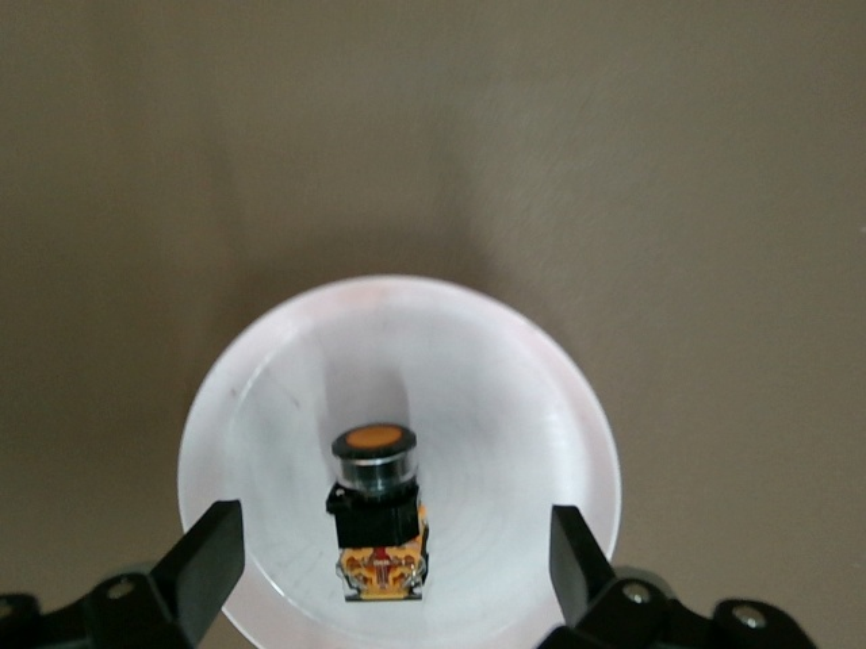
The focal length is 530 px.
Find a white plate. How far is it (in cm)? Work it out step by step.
Location: (425, 354)
Edge pixels: (180, 462), (617, 462)
Apparent size = 617 − 180 = 437 px
Physical size ≈ 18.5 cm
Distance from the camera = focal length × physical size / apparent size = 530 × 18.5 / 437 = 22.4 cm
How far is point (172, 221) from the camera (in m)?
0.228
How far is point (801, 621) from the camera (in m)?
0.234
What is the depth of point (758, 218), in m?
0.214
